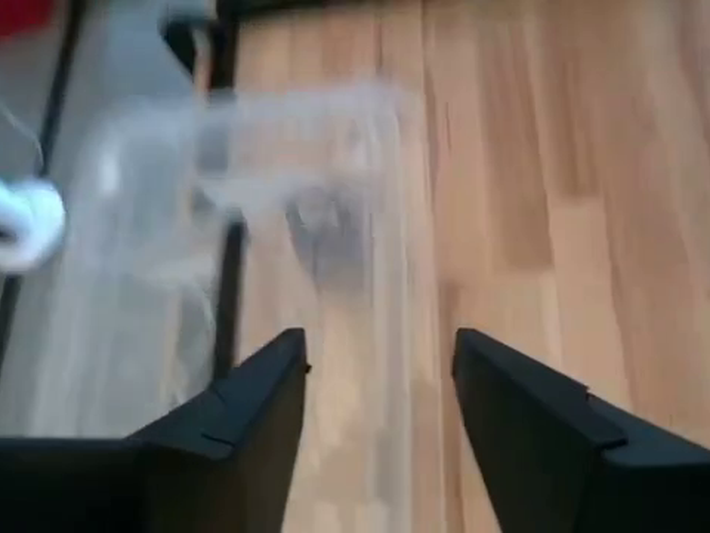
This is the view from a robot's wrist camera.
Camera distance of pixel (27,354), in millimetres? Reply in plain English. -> Along the camera's viewing axis, pixel (27,354) is 438 mm out.
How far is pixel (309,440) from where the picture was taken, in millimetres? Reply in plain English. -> The camera sees pixel (309,440) at a depth of 356 mm.
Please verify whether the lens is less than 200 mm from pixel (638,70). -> No
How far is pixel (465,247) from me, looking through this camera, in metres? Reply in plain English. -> Pixel (465,247) appears at a camera distance of 0.378 m.
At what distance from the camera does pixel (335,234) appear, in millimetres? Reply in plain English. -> In this image, the depth of pixel (335,234) is roughly 404 mm.
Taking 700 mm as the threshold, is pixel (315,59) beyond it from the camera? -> No
